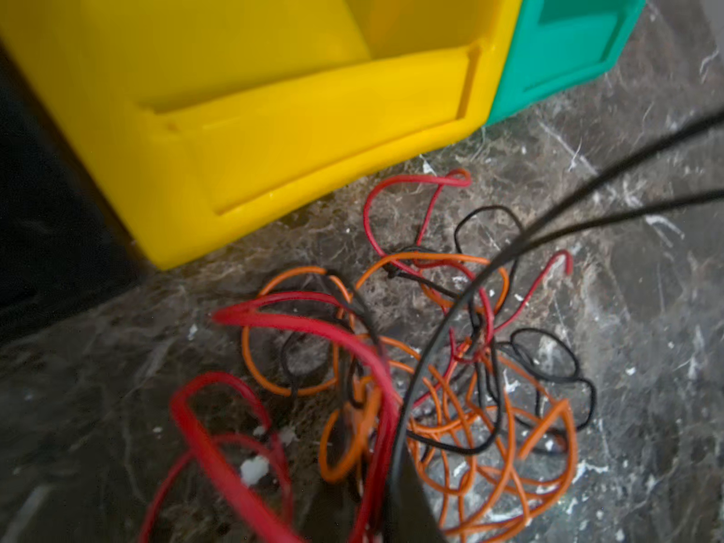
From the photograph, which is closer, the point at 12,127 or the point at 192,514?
the point at 12,127

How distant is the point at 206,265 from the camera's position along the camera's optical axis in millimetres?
98

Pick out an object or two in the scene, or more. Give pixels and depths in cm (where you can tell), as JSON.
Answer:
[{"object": "black cable", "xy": [524, 242]}, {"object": "yellow bin", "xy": [312, 141], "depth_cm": 7.7}]

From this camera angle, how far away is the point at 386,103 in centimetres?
8.6

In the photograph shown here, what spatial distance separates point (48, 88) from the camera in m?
0.042

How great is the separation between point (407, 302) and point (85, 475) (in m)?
0.108

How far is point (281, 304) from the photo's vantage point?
0.347ft

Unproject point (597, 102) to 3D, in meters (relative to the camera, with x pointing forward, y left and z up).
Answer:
(0.218, -0.171, 0.115)

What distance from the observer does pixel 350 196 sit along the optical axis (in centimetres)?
12.3

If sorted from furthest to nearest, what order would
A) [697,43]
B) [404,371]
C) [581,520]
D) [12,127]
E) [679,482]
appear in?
[697,43] → [679,482] → [581,520] → [404,371] → [12,127]

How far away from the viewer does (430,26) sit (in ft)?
0.356

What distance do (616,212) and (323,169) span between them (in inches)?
8.81

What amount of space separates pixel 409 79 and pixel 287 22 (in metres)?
0.067

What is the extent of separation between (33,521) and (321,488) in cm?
7.1

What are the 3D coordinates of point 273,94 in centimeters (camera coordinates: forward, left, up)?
(6.7, 1.9, 3.6)

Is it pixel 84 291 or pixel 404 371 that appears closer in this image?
pixel 84 291

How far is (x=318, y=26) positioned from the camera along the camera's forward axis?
0.126 m

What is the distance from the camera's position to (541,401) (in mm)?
149
